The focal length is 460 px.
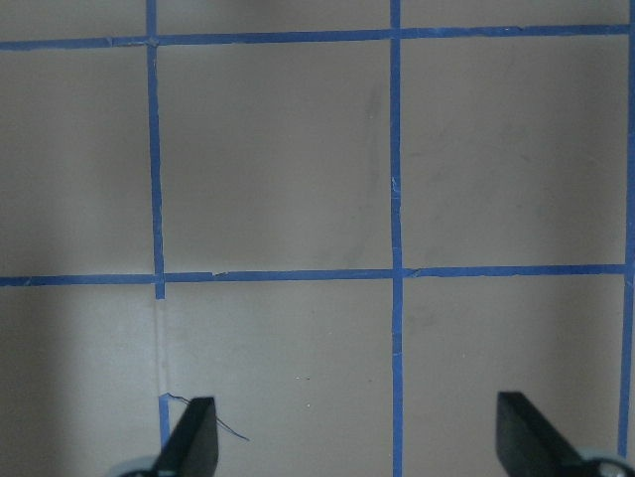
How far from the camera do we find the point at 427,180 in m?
0.464

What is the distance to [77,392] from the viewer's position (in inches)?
18.98

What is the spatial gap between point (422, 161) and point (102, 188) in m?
0.324

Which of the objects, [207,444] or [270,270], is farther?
[270,270]

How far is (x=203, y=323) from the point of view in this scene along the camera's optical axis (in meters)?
0.477

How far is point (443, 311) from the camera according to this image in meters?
0.475

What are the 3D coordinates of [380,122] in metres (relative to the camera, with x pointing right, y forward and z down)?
(0.062, 0.460, -0.117)

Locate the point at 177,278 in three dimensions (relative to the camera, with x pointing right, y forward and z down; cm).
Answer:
(-14.6, 47.4, 4.0)

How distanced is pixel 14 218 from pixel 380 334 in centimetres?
39.5

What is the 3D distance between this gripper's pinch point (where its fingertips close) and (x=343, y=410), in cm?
34.6

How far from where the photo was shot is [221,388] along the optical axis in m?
0.482

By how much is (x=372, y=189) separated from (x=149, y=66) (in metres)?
0.254

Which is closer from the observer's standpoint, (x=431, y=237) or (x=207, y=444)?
(x=207, y=444)

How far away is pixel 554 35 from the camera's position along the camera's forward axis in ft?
1.478

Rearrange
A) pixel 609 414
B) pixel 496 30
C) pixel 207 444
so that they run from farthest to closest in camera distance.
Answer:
pixel 609 414, pixel 496 30, pixel 207 444

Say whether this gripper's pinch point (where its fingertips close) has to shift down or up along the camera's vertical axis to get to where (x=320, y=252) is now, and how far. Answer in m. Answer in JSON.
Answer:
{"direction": "up", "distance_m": 0.045}

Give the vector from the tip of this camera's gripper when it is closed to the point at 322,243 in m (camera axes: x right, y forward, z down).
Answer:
(-0.008, 0.310, -0.054)

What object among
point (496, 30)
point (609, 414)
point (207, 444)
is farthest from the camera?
point (609, 414)

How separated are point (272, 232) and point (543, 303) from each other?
28.8cm

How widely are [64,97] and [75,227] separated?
13.0 centimetres

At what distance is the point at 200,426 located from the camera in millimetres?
127

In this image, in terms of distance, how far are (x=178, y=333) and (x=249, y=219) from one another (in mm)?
140

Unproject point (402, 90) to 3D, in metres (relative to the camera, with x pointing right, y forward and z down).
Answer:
(0.083, 0.457, -0.148)

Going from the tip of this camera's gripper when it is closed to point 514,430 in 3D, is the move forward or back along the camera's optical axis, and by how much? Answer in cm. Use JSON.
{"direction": "back", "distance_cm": 2.8}

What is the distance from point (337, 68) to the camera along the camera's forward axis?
456 mm

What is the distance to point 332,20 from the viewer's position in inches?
17.80

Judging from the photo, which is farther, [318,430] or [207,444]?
[318,430]
